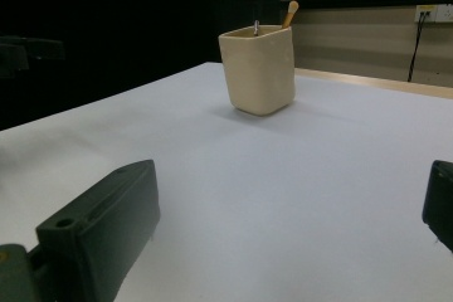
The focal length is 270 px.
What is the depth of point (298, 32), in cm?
162.2
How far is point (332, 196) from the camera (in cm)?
24.1
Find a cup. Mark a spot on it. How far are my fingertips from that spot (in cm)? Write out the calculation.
Where the fingertips would meet: pixel (286, 171), depth ≈ 11.2 cm
Cup: pixel (258, 68), depth ≈ 35.1 cm
Forward = object depth - fingertip depth = 35.1 - 11.2 = 23.9 cm
Right of the fingertips ≈ -1.7 cm
Down from the fingertips ≈ -11.5 cm
Total distance = √(forward² + right² + down²) = √(23.9² + (-1.7)² + (-11.5)²) = 26.6 cm
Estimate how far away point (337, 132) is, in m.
0.332
